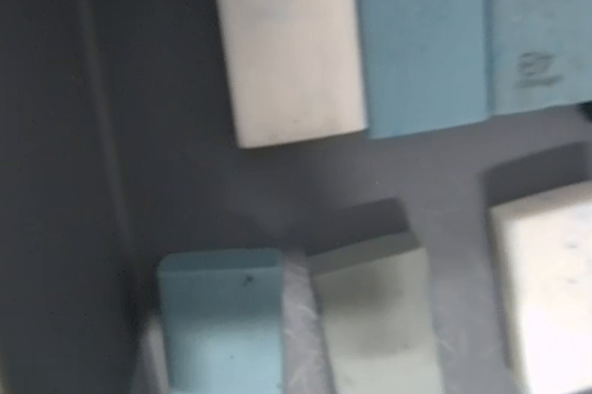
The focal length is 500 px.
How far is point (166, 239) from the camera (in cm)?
10.8
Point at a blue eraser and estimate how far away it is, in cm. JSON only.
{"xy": [222, 352], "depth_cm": 10.6}
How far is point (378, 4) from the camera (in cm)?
9.0
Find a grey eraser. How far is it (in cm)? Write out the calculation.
Pixel: (379, 344)
Opposite edges: (326, 355), (433, 333)
Size in the image = √((433 − 326)² + (355 − 333)²) = 109 px
True size ≈ 2.4 cm
Distance from the camera = focal length × true size ÷ size in the image = 500 × 2.4 ÷ 109 = 11.0 cm
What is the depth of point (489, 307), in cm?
12.4
